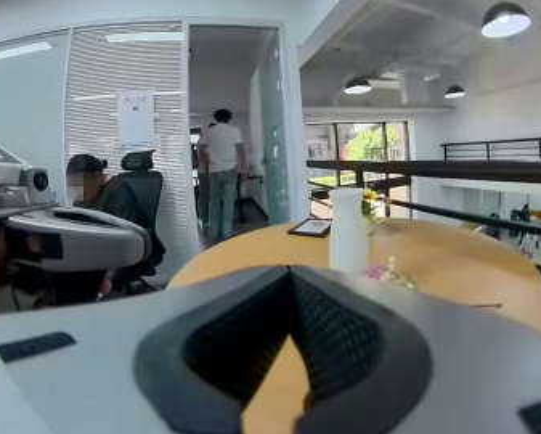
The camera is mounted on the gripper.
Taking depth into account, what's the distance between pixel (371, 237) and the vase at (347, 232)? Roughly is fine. 38 cm
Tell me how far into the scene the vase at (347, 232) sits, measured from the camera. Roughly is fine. 48 cm
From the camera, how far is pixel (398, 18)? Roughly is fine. 273 cm
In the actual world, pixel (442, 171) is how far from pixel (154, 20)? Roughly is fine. 228 cm
